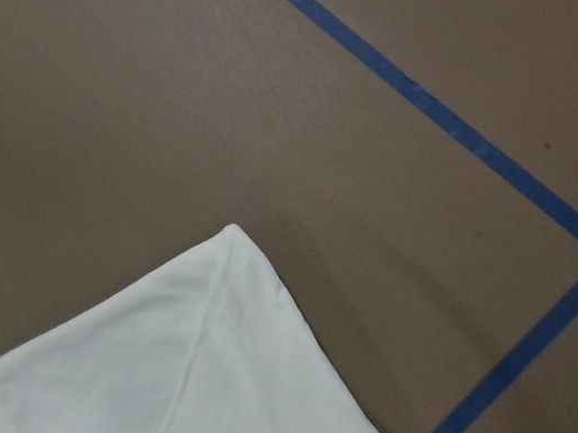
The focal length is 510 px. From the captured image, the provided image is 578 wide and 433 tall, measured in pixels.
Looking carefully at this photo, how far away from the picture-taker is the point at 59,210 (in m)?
0.304

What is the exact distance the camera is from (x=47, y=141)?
312 mm

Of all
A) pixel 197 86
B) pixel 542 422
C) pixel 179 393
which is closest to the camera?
pixel 542 422

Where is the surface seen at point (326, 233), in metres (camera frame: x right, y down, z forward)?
(0.020, 0.009, 0.276)

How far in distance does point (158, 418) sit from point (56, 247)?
117mm

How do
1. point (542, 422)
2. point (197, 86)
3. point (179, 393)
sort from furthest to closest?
point (197, 86) > point (179, 393) > point (542, 422)

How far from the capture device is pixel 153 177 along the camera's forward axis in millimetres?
296

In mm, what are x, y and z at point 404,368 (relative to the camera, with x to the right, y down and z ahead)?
(57, 76, 260)

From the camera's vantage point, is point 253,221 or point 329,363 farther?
point 253,221

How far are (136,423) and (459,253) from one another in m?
0.194

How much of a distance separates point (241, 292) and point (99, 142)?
0.423 feet

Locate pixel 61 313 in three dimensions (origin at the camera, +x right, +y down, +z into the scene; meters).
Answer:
(-0.133, 0.057, 0.293)

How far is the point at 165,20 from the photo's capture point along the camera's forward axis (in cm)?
31.1

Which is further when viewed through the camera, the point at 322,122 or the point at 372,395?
the point at 322,122

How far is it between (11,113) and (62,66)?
45 mm

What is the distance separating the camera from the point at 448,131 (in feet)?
0.899

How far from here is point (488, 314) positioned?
10.16 inches

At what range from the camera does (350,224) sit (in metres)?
0.274

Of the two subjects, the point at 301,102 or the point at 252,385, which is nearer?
the point at 252,385

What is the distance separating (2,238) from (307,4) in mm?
230

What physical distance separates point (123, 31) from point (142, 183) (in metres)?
0.099

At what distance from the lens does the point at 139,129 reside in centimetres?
30.3

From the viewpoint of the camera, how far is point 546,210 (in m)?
0.261
